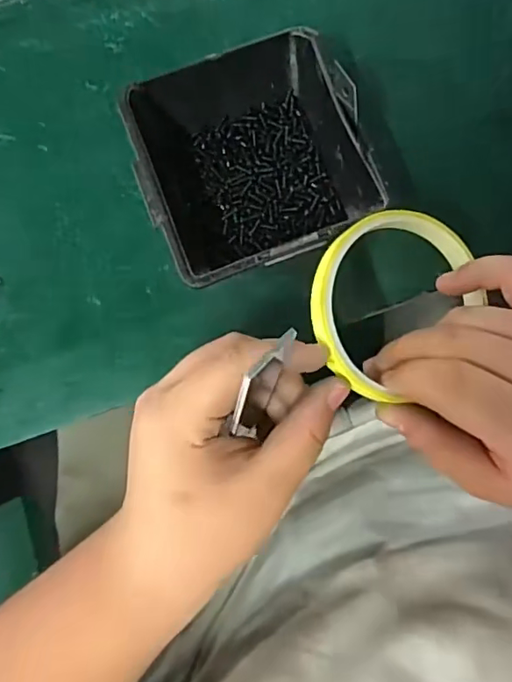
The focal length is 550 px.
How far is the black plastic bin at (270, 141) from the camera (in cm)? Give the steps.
Opposite edges: (141, 191), (358, 115)
Physical size ~ 13.4 cm
Apparent size = sqrt((358 - 141)**2 + (191 - 115)**2) = 230 px
Depth = focal length * physical size / apparent size = 550 * 13.4 / 230 = 32.0 cm
